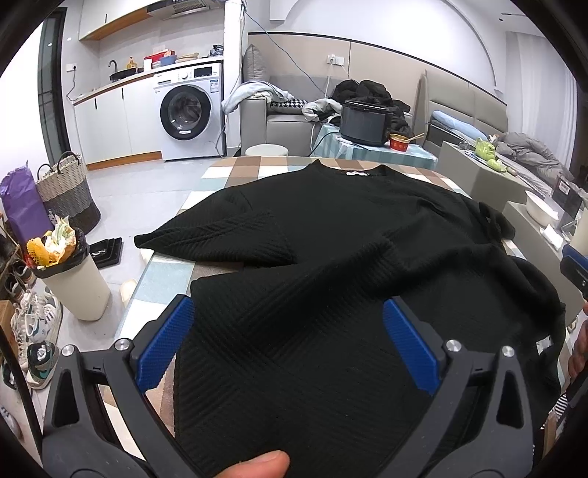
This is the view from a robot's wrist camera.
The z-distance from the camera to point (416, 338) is 0.071 m.
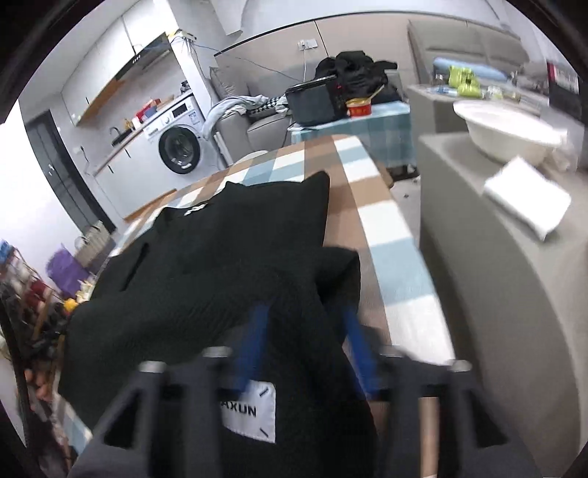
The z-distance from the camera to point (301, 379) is 0.114 m.
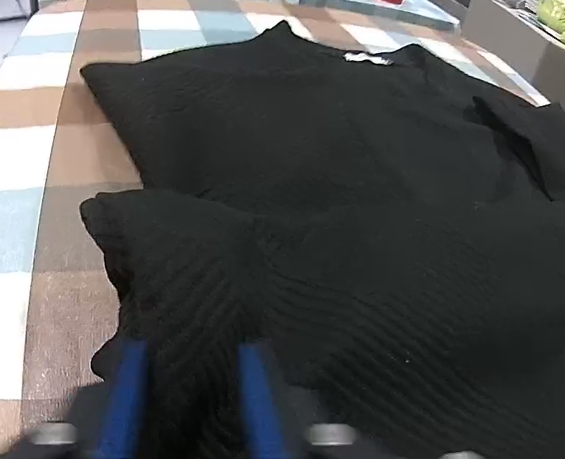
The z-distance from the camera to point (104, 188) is 0.233 m.
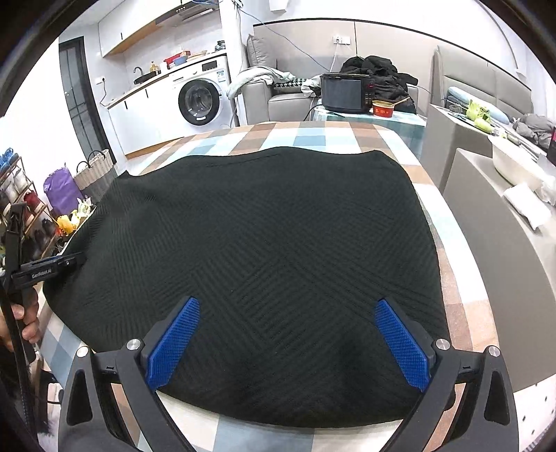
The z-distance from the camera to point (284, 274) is 0.170 m.
